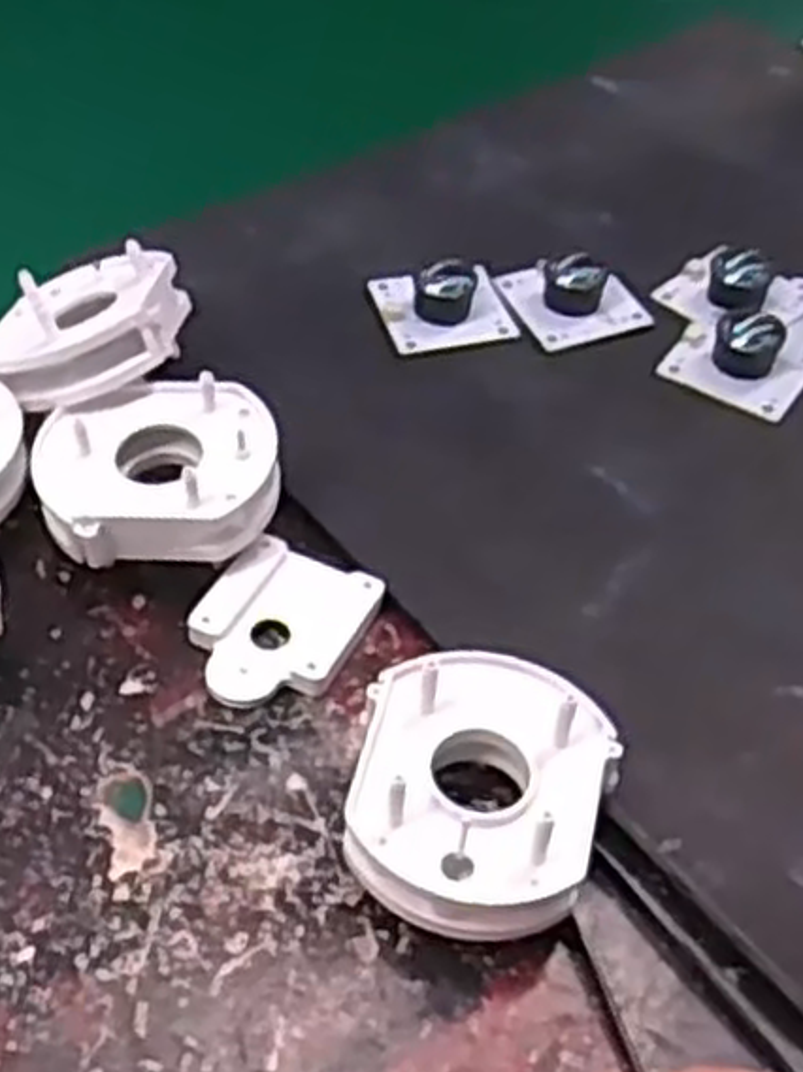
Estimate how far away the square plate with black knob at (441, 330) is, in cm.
46.6
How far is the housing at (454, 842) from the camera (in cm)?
32.5
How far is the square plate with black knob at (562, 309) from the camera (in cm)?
46.9
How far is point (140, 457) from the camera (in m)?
0.38
